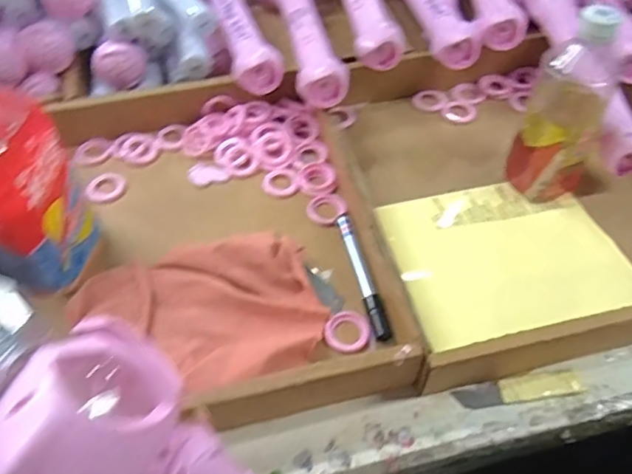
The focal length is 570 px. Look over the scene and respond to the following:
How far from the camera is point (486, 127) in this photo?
2.106 feet

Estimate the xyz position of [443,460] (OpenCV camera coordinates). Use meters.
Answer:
(0.097, 0.170, 0.434)

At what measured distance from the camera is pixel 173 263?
500 mm

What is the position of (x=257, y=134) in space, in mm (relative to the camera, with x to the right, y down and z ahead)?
(-65, -115, 636)

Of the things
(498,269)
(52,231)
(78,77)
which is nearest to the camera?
(52,231)

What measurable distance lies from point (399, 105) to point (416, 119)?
1.23 inches

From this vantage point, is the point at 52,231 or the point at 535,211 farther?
the point at 535,211

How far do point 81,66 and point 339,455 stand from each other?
497 mm

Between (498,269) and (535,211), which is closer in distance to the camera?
(498,269)

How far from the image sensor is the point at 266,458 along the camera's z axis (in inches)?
16.98

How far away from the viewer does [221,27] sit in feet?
2.22

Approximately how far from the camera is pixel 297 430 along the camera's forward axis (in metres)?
0.45

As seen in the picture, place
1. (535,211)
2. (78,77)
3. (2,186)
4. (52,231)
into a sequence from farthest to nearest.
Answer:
(78,77) > (535,211) > (52,231) > (2,186)

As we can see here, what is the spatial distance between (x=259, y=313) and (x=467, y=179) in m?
0.27

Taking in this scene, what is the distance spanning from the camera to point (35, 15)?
24.97 inches

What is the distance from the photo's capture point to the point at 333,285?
525 mm

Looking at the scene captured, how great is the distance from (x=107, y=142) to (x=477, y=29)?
42.7 centimetres

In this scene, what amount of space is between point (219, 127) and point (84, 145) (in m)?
0.15

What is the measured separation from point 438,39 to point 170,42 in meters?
0.30

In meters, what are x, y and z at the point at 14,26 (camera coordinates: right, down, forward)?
(-0.334, -0.233, 0.633)

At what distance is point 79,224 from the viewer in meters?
0.51

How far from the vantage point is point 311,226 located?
22.16 inches

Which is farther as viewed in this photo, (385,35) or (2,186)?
(385,35)
